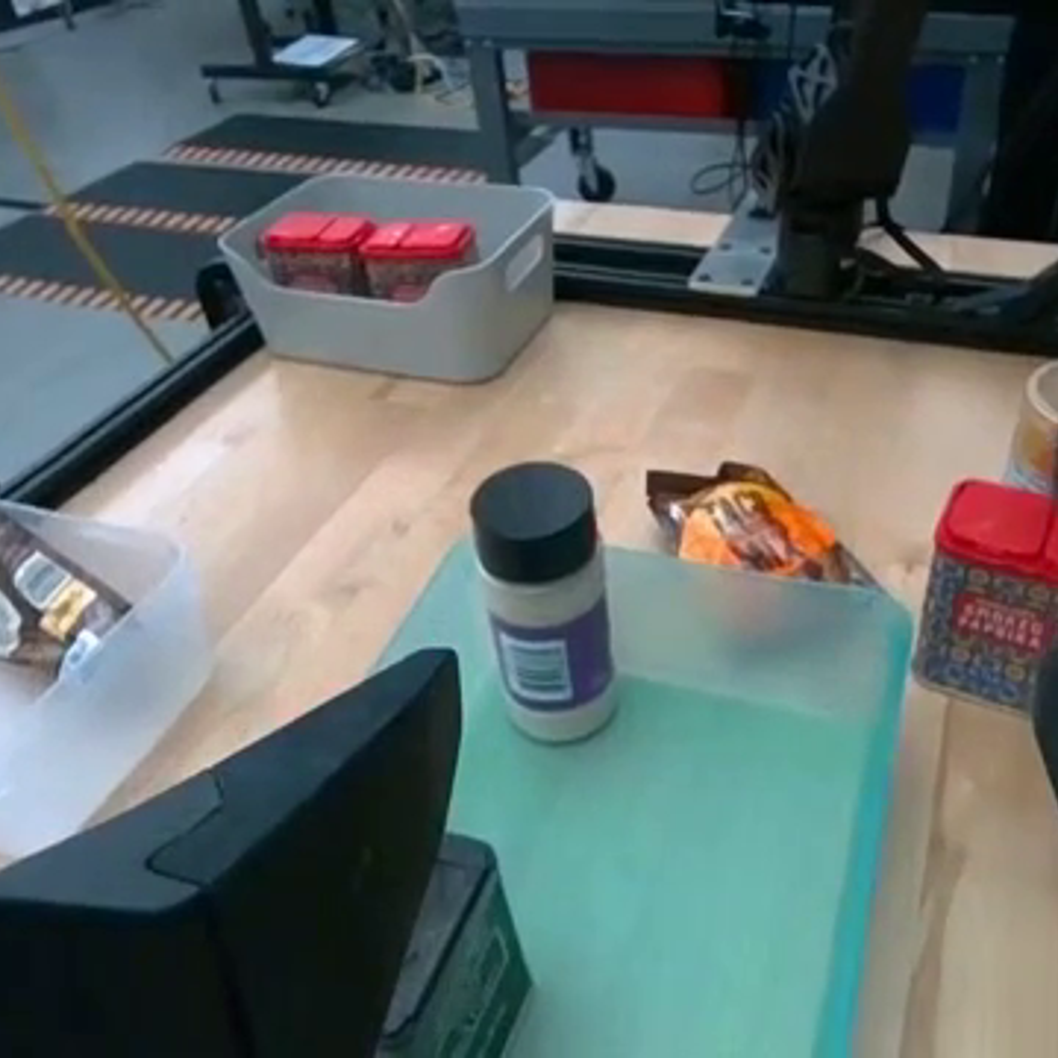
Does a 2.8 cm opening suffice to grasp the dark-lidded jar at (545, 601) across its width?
no
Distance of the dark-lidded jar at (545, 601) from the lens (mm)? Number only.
342
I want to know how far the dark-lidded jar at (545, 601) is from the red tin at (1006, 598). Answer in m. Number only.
0.175
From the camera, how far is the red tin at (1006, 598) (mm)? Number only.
363
